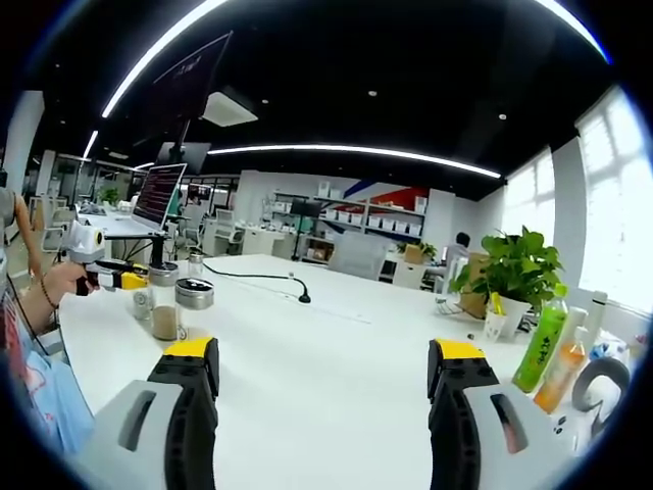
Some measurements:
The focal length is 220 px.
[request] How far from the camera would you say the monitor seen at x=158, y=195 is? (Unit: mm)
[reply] About 600 mm from the camera.
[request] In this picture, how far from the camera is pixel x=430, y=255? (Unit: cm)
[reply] Its depth is about 291.0 cm.
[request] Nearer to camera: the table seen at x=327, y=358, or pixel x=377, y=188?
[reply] The table seen at x=327, y=358 sits closer.
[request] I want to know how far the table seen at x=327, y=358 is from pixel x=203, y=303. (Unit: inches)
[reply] That's roughly 8.9 in.
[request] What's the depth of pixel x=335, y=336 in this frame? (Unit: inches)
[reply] Roughly 17.0 in.
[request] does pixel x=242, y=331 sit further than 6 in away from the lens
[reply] yes
